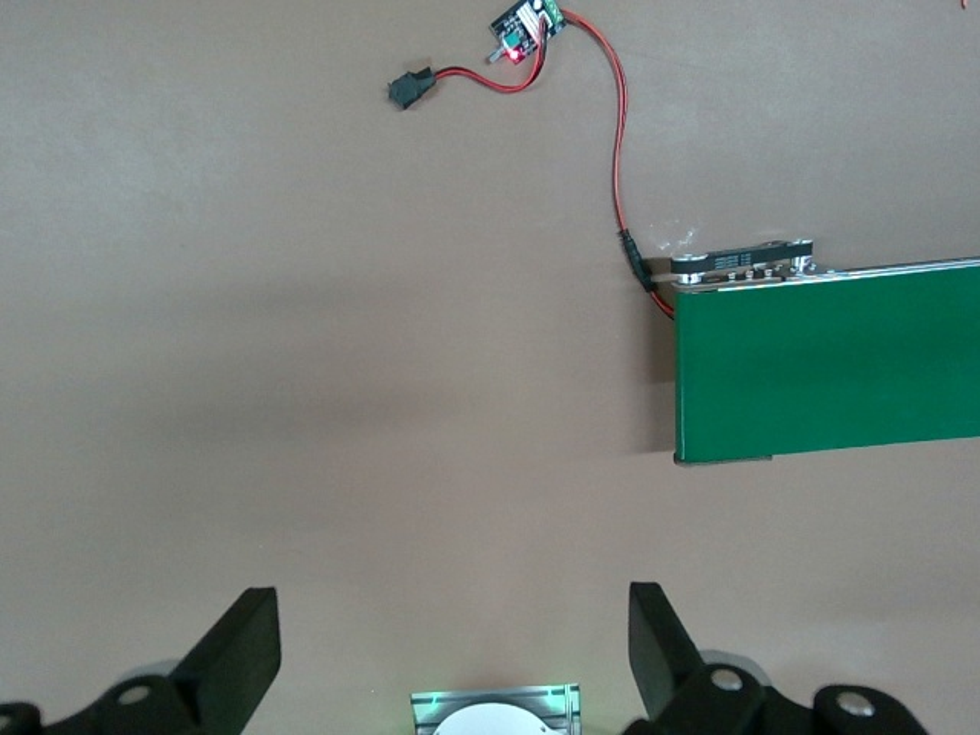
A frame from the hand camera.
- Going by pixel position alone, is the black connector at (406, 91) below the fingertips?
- No.
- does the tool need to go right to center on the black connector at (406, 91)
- No
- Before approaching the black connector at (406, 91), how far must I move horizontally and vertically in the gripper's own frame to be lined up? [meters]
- The gripper should go 0.060 meters left and 0.260 meters up.
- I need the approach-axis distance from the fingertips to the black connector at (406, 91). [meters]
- 0.329 meters or so.
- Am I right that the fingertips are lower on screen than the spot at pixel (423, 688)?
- No.
